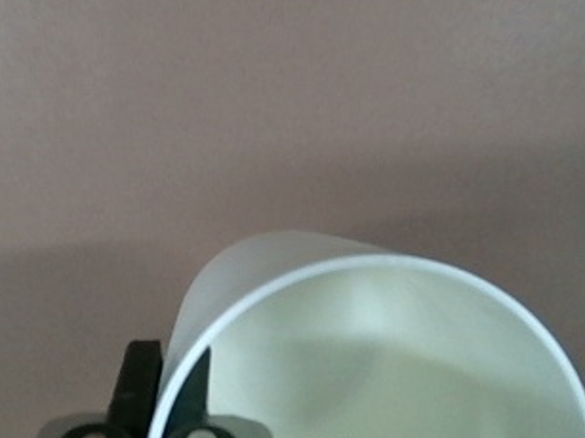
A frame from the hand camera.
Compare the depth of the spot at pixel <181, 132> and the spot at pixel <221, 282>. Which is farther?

the spot at pixel <181, 132>

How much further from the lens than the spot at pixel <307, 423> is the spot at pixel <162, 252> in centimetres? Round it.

8 cm

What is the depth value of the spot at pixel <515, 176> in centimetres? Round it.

30 cm

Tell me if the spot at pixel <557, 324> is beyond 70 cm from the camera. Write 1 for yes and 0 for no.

0

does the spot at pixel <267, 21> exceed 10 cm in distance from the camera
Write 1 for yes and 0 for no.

1

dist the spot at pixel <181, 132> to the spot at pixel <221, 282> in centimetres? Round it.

13 cm

